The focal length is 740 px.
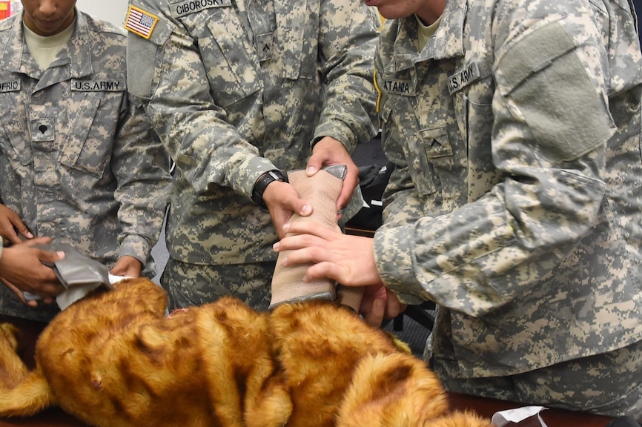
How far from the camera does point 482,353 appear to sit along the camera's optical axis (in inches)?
57.3

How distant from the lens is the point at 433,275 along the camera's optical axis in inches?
47.5

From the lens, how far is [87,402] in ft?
4.09

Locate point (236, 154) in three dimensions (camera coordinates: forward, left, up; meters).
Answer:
(1.69, 0.20, 0.14)

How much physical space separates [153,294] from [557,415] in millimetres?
762

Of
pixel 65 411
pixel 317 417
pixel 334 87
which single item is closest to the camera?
pixel 317 417

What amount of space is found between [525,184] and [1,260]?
1.05m

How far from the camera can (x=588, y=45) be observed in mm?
1136

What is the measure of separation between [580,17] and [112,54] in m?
1.31

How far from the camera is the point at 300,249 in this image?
1303 mm

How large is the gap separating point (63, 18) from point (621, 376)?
5.22 ft

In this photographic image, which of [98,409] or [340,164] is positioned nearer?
[98,409]

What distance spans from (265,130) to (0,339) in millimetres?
836

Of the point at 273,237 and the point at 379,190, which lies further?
the point at 379,190

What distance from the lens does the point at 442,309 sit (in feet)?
5.11

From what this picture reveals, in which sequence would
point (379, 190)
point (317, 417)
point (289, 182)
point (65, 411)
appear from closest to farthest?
point (317, 417), point (65, 411), point (289, 182), point (379, 190)

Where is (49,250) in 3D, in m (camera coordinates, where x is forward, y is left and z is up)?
(1.54, 0.58, -0.08)

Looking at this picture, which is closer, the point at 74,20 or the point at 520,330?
the point at 520,330

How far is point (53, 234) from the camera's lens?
1.98 metres

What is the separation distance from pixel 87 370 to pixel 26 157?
3.06ft

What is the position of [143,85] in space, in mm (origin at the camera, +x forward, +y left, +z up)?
(1861, 456, 329)

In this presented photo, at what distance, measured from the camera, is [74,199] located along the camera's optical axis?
1983mm

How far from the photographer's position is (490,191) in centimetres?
122
